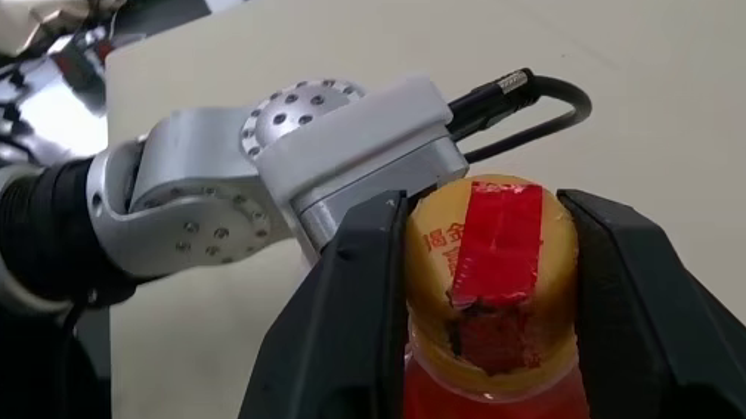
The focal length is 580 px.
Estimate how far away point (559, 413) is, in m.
0.096
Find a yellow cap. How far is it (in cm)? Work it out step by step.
Pixel: (489, 242)
Opposite edges: (488, 392), (493, 174)
Span in the image = sqrt((493 - 488)**2 + (392 - 174)**2) = 218 px
True span ~ 3.5 cm
Depth = focal length * true span / span in the image = 580 * 3.5 / 218 = 9.3 cm
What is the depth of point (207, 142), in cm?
22.2
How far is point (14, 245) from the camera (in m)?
0.221
